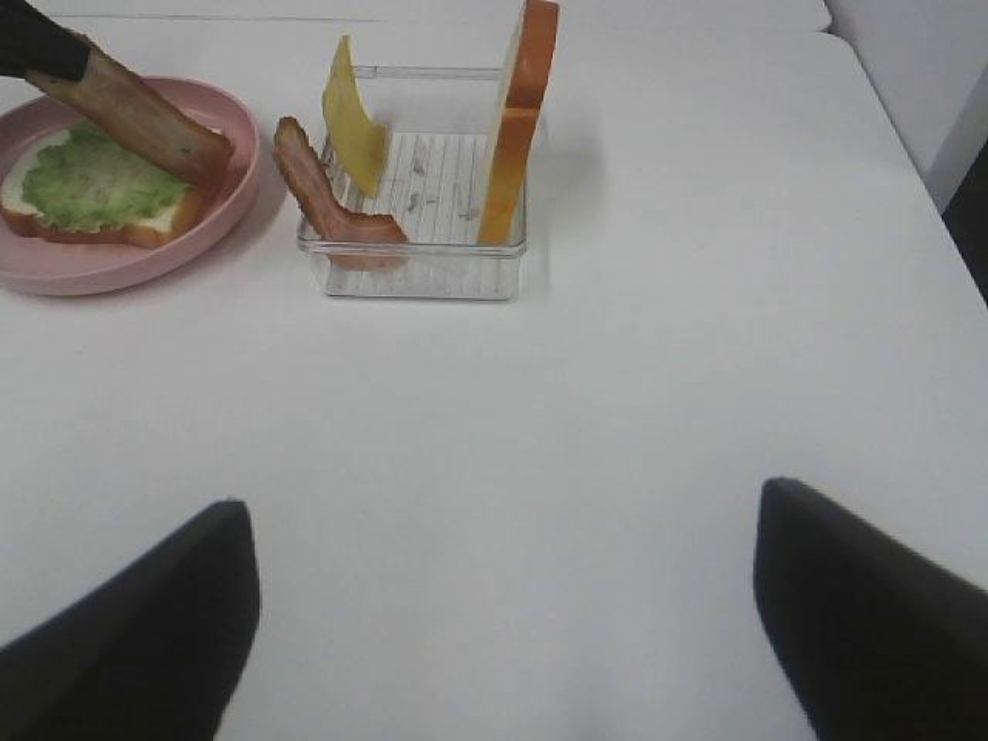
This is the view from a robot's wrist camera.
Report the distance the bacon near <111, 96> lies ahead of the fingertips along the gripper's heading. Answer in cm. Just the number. 38.2
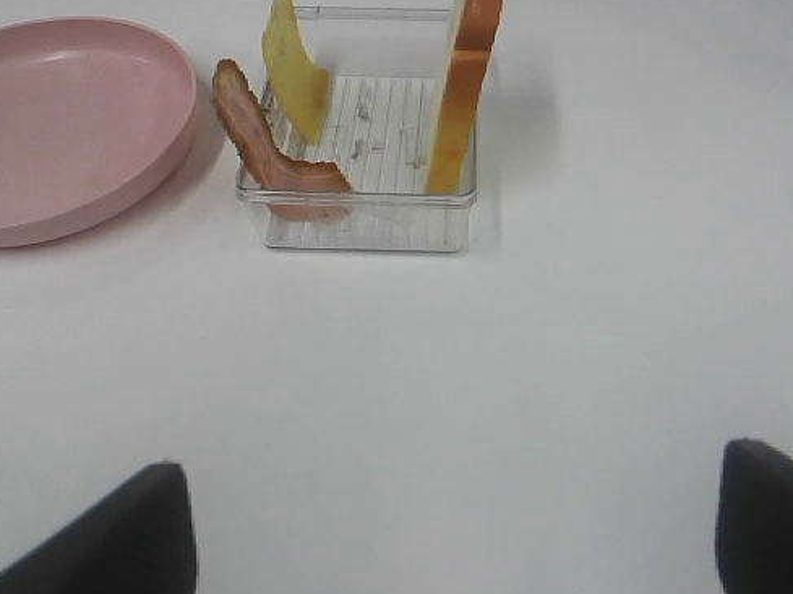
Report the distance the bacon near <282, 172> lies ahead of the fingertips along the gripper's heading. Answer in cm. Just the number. 35.5
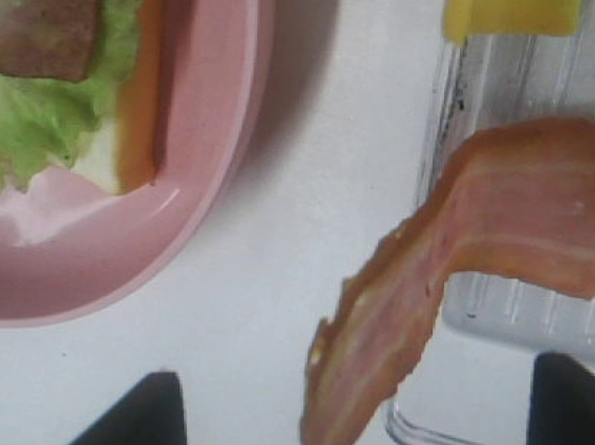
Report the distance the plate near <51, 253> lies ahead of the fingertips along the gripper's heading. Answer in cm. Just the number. 12.4
